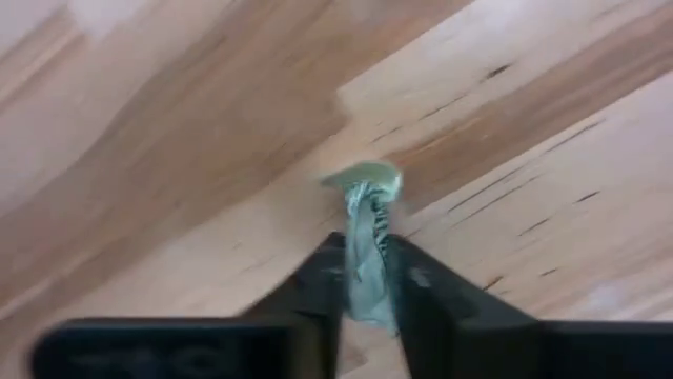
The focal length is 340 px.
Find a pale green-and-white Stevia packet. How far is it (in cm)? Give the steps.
Position in the image: (366, 247)
Edges: (356, 320), (363, 162)
Size in the image = √((363 - 356)² + (320 - 162)²) = 158 px
True size ≈ 4.6 cm
Depth = focal length · true size / size in the image = 340 · 4.6 / 158 = 9.9 cm
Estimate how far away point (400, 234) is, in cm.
10.3
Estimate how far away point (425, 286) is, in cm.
7.1
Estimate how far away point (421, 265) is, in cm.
8.2
